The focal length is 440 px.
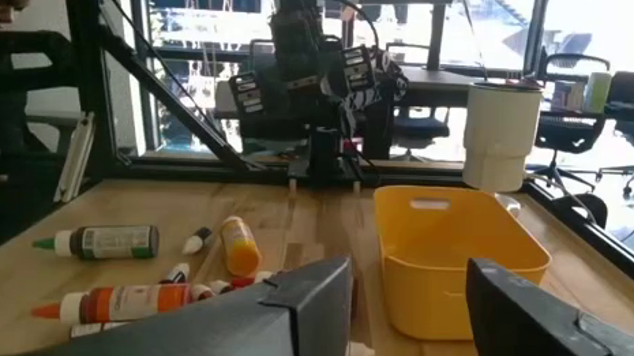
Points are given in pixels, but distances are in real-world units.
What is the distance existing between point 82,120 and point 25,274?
313 millimetres

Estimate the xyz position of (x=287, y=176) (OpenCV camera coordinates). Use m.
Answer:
(-0.047, -0.002, 0.756)

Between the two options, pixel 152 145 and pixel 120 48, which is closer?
pixel 120 48

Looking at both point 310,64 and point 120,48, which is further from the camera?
point 120,48

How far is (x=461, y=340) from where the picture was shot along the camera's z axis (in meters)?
0.366

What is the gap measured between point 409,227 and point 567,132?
282.2cm

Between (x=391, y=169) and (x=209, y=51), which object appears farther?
(x=209, y=51)

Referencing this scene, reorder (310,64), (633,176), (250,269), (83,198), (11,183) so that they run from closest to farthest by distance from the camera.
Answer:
1. (250,269)
2. (310,64)
3. (83,198)
4. (11,183)
5. (633,176)

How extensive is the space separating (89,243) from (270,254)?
188 mm

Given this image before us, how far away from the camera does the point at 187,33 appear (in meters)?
3.569

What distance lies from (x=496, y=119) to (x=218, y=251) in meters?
0.405

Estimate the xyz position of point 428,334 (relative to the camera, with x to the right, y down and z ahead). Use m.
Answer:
(0.095, 0.133, 0.360)

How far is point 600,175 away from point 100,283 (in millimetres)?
3769

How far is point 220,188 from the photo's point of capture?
2.412 ft

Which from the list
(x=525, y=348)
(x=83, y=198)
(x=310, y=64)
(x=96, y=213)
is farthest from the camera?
(x=83, y=198)

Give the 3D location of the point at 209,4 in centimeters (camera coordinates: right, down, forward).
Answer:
(-79.3, -129.9, 349.1)

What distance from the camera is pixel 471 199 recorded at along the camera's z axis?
1.713ft

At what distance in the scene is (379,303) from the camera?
0.428m

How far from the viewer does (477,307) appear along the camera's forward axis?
91 millimetres

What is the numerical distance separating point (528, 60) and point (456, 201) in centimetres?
346.0

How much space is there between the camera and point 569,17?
3338 mm

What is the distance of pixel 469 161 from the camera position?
64.8cm

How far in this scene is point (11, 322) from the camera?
397 mm
